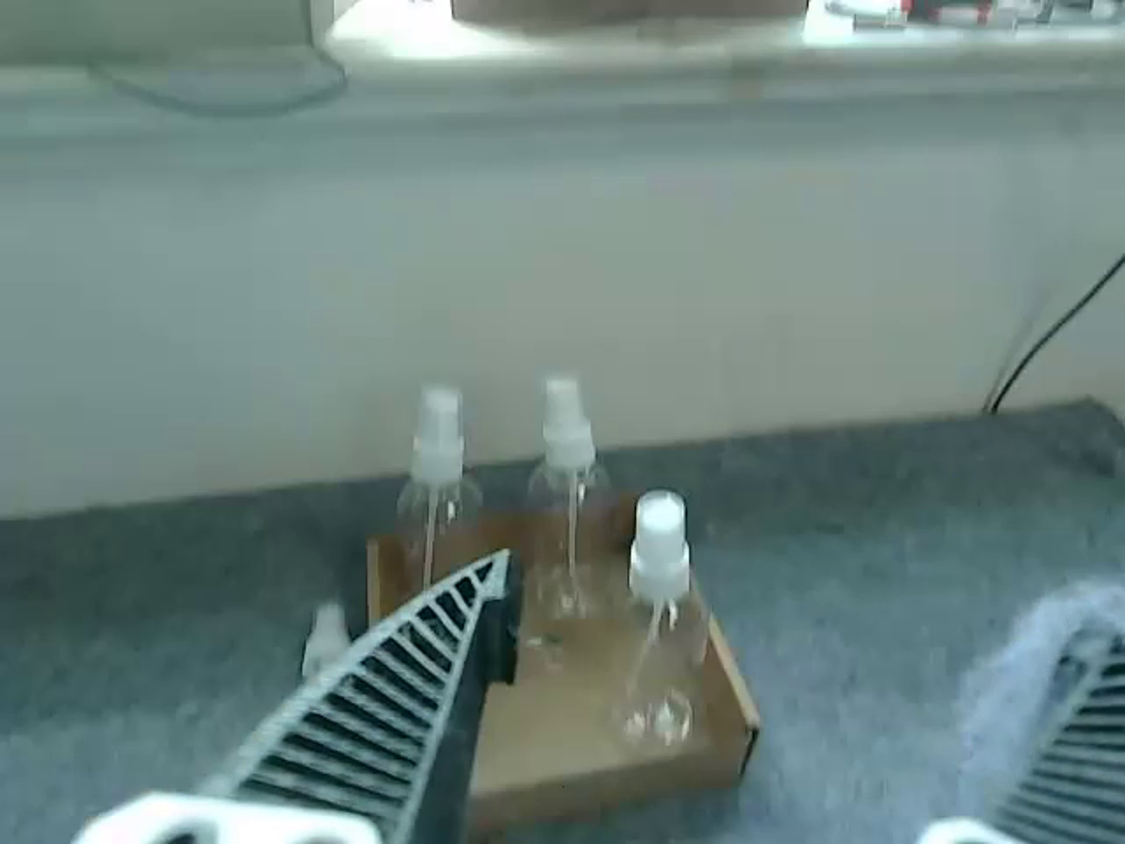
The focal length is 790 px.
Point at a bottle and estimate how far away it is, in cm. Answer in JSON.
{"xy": [440, 502], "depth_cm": 35.5}
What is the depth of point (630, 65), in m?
0.361
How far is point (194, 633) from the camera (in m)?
0.412
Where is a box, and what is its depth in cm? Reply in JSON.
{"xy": [552, 755], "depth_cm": 35.6}
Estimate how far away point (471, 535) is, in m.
0.387
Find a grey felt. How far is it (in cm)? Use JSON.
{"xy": [869, 558], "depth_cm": 45.5}
